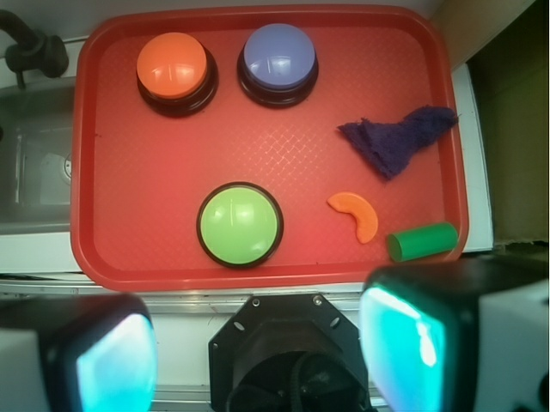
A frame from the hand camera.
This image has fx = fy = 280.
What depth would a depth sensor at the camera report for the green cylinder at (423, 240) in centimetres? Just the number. 27.6
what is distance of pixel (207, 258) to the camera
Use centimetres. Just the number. 29.3
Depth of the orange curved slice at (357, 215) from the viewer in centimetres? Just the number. 29.1
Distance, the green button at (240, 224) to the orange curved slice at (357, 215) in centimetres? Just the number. 12.2
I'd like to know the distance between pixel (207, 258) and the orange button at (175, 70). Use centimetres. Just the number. 19.2
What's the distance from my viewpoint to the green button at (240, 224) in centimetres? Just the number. 26.6
